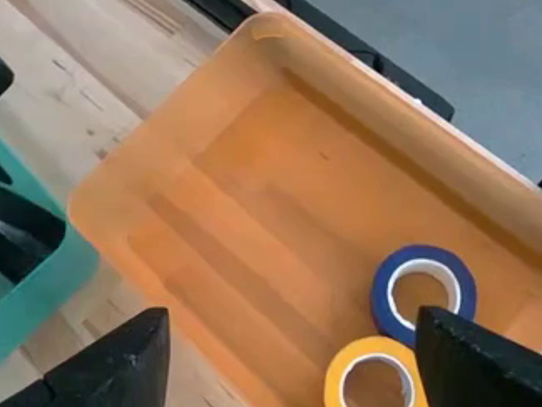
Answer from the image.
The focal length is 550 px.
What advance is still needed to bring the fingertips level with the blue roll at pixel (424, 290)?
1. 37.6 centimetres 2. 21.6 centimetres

2

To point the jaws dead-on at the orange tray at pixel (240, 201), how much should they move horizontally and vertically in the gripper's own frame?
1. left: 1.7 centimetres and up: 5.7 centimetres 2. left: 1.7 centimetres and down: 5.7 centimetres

2

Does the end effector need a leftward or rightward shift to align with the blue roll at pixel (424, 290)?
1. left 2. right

2

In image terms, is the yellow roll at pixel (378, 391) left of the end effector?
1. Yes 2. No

2

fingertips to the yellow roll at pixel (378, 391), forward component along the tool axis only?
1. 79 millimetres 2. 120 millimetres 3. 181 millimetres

3

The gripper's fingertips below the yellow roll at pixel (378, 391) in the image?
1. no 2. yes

1

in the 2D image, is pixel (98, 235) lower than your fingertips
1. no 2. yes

1

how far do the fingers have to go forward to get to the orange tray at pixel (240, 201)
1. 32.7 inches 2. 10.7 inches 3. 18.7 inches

2

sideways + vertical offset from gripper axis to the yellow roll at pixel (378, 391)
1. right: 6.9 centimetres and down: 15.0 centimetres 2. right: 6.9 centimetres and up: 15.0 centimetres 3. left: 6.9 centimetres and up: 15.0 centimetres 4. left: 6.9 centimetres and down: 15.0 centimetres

1

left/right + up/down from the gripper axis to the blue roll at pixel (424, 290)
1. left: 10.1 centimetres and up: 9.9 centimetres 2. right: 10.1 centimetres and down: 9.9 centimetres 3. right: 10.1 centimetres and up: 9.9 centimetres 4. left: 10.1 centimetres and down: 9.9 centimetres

2

